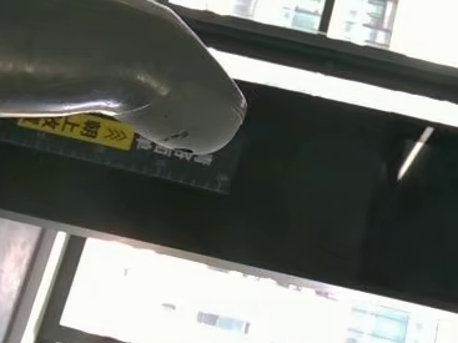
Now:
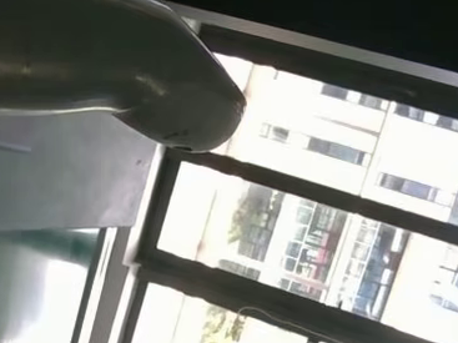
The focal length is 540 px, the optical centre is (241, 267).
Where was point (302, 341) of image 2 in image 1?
out of view
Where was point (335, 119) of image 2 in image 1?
[218, 292]
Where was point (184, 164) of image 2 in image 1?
out of view
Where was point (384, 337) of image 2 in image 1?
out of view
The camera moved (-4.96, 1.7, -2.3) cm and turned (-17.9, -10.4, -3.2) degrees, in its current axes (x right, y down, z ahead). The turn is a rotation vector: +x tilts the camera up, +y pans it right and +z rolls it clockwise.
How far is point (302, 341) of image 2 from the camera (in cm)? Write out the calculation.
Same point in image 1: out of view, so can't triangulate
Estimated depth ≈ 184.4 cm
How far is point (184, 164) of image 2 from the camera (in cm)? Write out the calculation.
Same point in image 1: out of view, so can't triangulate
Estimated depth ≈ 190.2 cm
